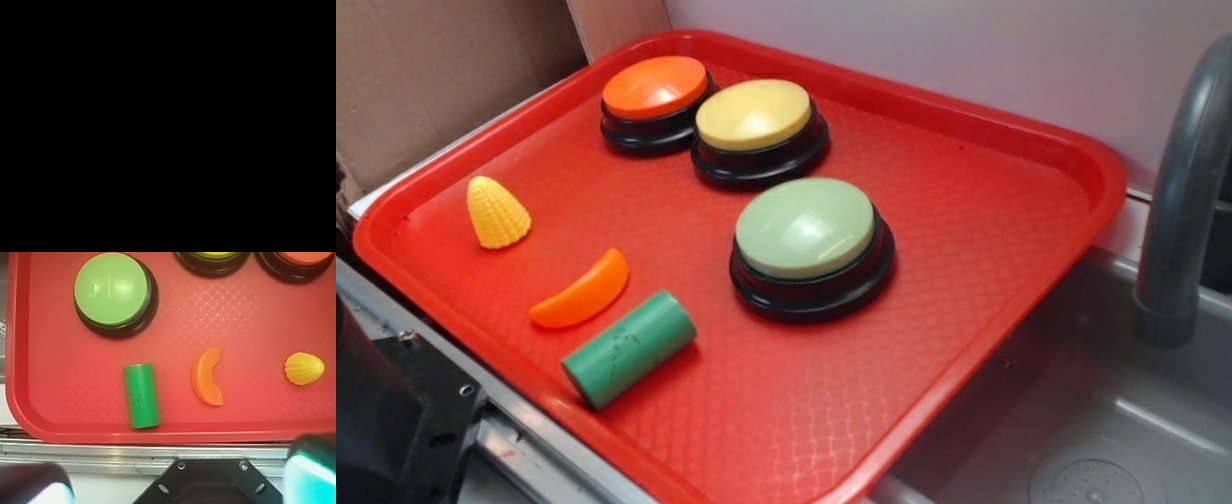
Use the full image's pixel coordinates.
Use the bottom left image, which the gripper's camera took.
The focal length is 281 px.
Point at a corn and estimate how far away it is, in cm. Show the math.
Location: (303, 368)
Opposite edges: (284, 368), (324, 368)
Apparent size = 324 − 284 = 40 px
True size ≈ 3.8 cm
Depth = focal length × true size / apparent size = 281 × 3.8 / 40 = 26.7 cm
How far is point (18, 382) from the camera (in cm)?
28.2
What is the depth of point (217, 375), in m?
0.289
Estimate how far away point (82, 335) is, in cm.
28.9
